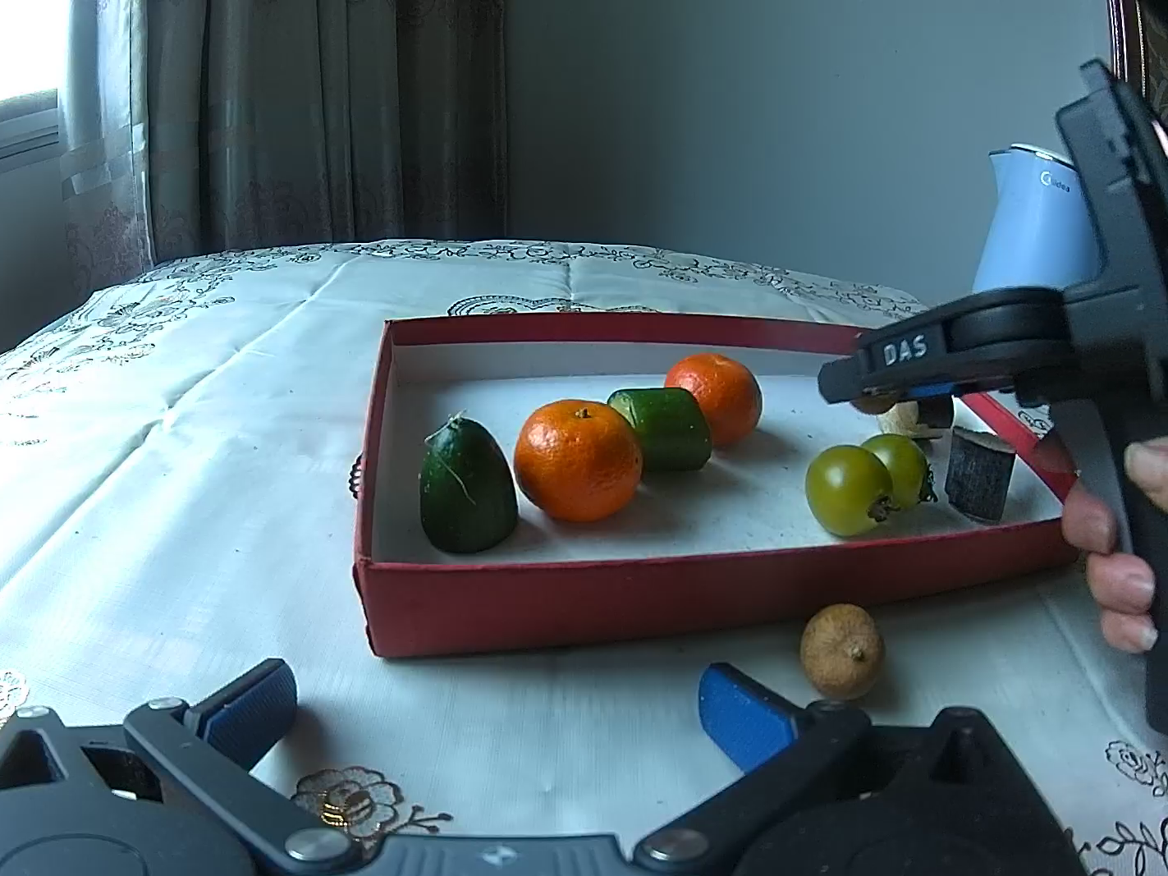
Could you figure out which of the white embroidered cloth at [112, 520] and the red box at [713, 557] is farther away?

Between the white embroidered cloth at [112, 520] and the red box at [713, 557], the one lying at greater depth is the white embroidered cloth.

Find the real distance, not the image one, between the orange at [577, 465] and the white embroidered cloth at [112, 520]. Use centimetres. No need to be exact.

The direct distance between the orange at [577, 465] and the white embroidered cloth at [112, 520] works out to 18 centimetres.

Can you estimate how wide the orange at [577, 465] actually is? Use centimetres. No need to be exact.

The span of the orange at [577, 465] from edge to edge is 4 centimetres.

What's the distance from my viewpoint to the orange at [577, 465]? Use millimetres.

The distance between the lens and the orange at [577, 465] is 190 millimetres.

